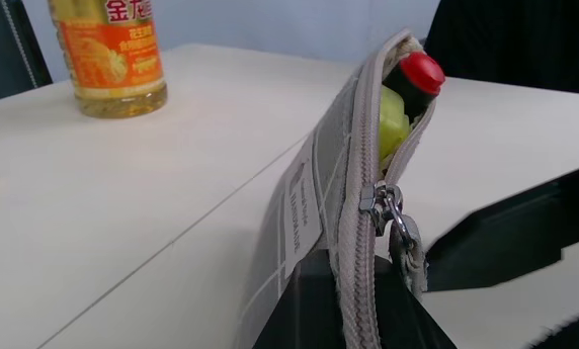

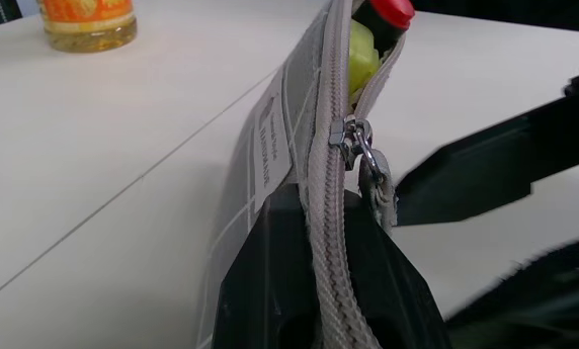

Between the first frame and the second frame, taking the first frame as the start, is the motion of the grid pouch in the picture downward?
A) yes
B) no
B
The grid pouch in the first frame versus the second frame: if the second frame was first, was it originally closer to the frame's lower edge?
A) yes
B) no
B
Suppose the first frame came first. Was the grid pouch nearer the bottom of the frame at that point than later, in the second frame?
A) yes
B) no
A
